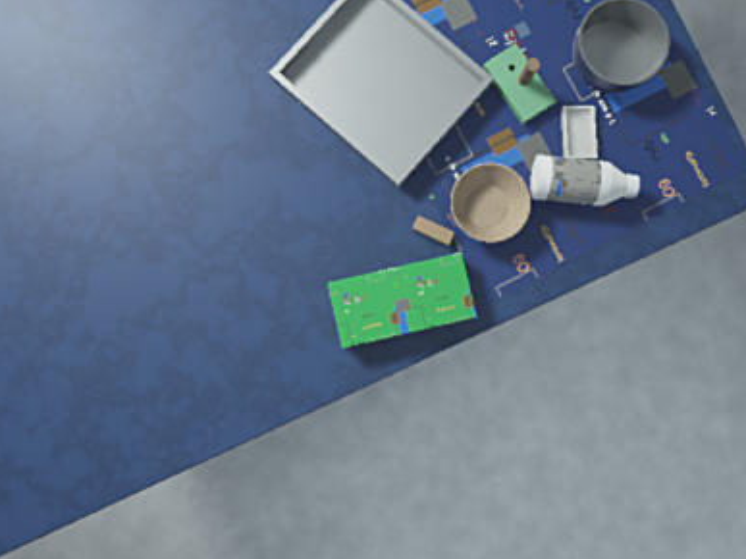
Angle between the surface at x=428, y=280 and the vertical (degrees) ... 90
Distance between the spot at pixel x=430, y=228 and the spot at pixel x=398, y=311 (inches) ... 5
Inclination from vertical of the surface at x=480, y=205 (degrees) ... 90
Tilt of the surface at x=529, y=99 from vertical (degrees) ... 90
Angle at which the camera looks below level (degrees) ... 86
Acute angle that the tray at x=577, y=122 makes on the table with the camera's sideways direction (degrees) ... 88
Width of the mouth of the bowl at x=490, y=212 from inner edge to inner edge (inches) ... 4
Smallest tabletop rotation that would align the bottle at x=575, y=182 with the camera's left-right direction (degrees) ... 6
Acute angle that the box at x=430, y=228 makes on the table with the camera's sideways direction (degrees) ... 25
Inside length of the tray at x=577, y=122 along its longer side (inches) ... 3
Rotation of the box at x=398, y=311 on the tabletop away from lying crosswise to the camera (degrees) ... 13
